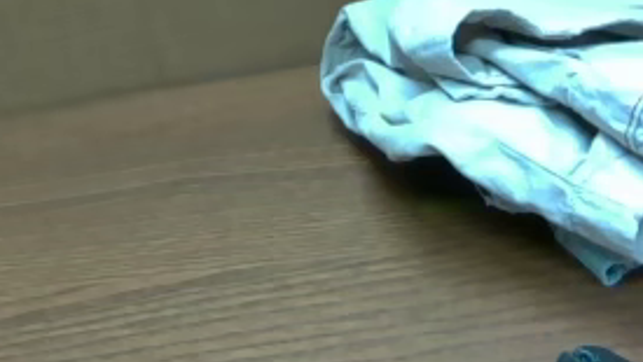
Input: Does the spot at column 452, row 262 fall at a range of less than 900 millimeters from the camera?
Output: Yes
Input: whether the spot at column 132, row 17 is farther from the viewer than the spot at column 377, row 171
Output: Yes
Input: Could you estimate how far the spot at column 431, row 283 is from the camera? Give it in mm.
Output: 392
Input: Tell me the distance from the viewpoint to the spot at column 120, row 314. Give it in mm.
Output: 396
